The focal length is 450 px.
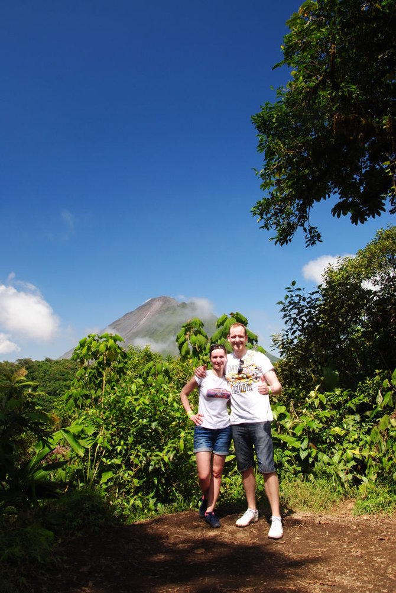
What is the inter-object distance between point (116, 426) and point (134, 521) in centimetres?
100

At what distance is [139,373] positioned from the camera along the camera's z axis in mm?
5957

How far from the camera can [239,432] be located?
13.5ft

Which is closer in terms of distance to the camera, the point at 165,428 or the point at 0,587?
the point at 0,587

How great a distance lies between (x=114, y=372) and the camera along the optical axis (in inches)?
238

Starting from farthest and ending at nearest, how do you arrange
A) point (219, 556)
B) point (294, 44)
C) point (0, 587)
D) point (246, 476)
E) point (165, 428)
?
point (294, 44)
point (165, 428)
point (246, 476)
point (219, 556)
point (0, 587)

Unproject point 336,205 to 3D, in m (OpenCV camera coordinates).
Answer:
(2.62, -1.71, 8.44)

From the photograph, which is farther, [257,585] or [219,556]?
[219,556]

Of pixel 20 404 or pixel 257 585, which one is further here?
pixel 20 404

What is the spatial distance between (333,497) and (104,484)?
2420mm

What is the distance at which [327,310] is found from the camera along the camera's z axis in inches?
309

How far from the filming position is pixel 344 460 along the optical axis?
5.11 metres

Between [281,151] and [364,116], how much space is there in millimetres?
1568

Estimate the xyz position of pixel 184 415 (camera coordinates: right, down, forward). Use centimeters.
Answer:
(-15, 131, 493)

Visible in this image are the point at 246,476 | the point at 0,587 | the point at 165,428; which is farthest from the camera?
the point at 165,428

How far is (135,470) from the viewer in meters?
4.71

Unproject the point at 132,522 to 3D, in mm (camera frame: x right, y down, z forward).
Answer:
(-635, 2192, 4340)

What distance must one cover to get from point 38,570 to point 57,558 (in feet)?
0.69

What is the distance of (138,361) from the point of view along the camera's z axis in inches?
523

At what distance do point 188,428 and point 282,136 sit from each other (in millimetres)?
6240

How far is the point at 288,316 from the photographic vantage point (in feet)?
26.7

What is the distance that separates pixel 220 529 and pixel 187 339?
2646mm

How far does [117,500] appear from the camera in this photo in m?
4.43
